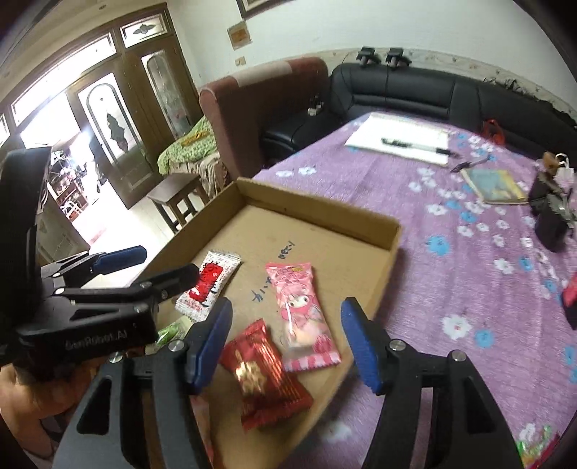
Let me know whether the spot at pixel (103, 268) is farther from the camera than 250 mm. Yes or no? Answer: No
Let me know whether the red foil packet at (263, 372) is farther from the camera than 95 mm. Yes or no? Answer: Yes
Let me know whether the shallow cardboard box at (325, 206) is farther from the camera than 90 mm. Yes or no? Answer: Yes
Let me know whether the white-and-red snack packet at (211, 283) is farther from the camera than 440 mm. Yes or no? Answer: No
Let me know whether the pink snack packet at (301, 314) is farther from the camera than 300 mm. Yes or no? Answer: No
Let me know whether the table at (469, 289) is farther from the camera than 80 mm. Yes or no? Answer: Yes
